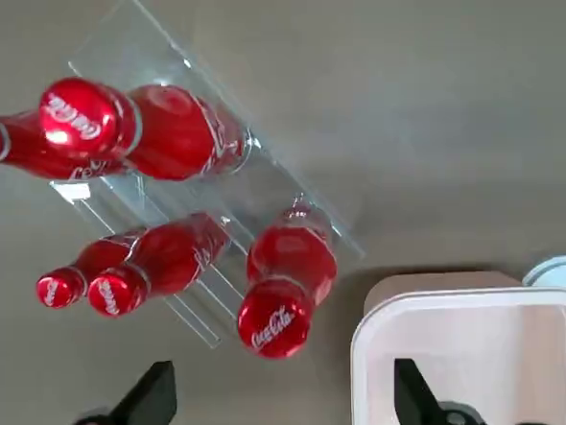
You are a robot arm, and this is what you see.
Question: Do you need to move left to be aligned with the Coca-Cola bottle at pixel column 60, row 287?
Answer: yep

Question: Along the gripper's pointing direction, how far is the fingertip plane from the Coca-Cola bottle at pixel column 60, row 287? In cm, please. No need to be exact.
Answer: 12 centimeters

